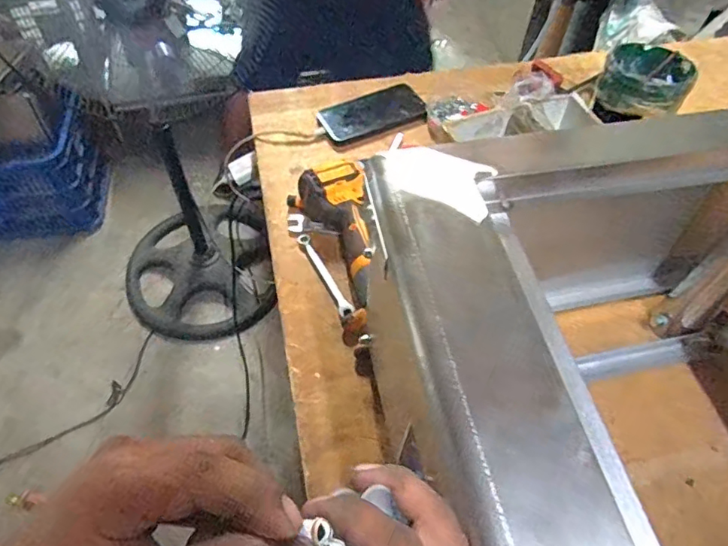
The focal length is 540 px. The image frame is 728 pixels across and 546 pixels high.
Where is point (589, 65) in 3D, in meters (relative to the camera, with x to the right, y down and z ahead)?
(0.380, -0.351, 0.920)

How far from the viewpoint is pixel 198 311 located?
156.8 centimetres

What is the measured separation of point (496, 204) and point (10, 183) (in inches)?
65.45

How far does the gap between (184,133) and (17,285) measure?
0.679 m

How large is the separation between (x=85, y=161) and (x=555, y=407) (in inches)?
67.63

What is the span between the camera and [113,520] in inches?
7.64

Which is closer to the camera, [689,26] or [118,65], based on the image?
[689,26]

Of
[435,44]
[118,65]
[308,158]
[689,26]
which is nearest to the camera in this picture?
[308,158]

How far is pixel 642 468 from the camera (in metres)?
0.541

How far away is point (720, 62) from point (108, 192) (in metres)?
1.641

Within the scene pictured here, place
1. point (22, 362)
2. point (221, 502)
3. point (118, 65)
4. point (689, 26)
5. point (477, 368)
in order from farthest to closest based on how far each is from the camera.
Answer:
point (118, 65), point (22, 362), point (689, 26), point (477, 368), point (221, 502)

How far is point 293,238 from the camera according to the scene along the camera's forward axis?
71.9 centimetres

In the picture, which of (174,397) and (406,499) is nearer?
(406,499)

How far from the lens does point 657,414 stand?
1.924 feet

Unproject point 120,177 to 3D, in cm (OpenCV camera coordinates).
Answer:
(-78.6, -30.7, 172.6)

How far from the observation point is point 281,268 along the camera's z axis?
2.294 feet

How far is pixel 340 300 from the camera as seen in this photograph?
67.4 cm

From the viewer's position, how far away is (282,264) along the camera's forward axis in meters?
0.706

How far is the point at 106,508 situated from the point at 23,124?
1661 mm

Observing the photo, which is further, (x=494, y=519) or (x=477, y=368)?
(x=477, y=368)

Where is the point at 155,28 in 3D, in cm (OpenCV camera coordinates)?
(-71.7, -83.8, 183.9)

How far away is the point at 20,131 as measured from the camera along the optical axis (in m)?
1.522

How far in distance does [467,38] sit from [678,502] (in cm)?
223.7
